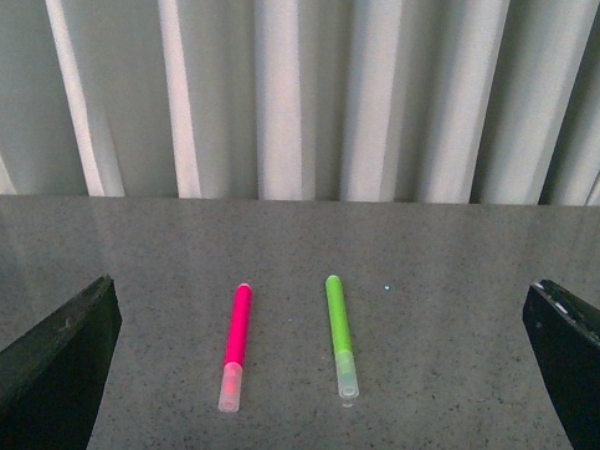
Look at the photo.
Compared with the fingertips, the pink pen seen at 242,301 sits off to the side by 3.7 centimetres left.
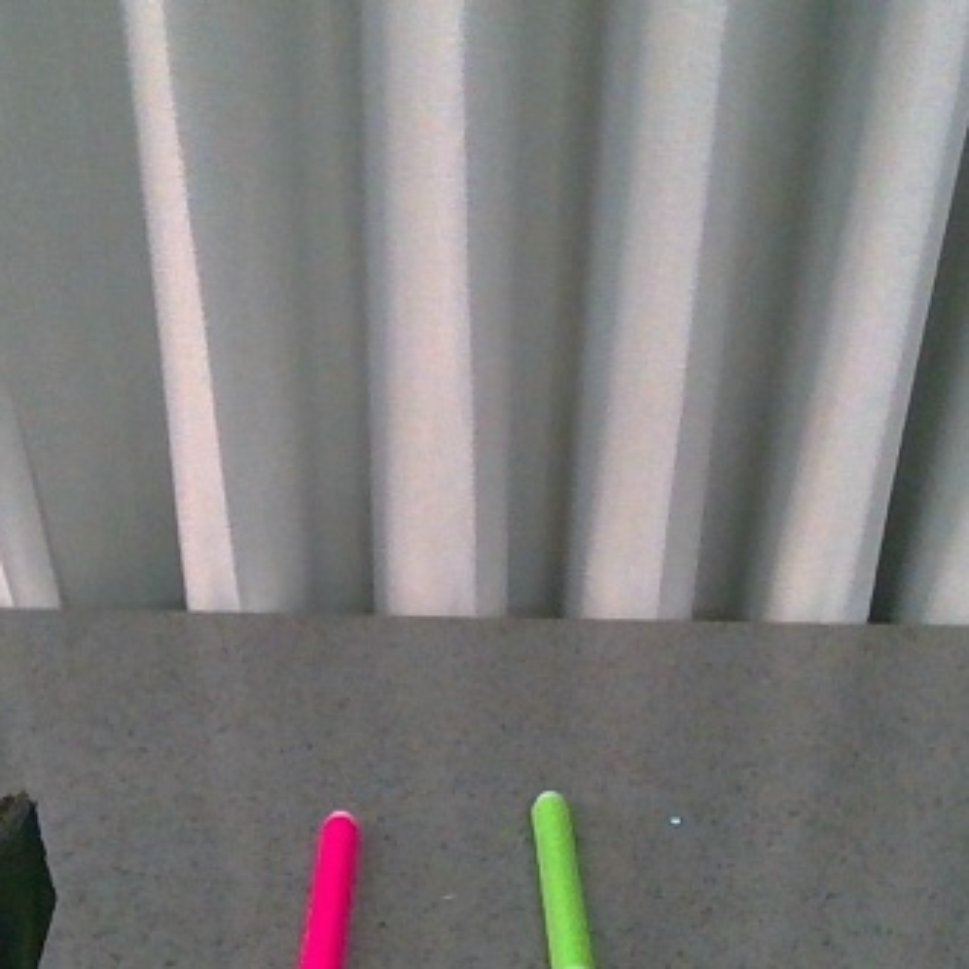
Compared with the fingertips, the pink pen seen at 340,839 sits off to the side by 3.8 centimetres left.
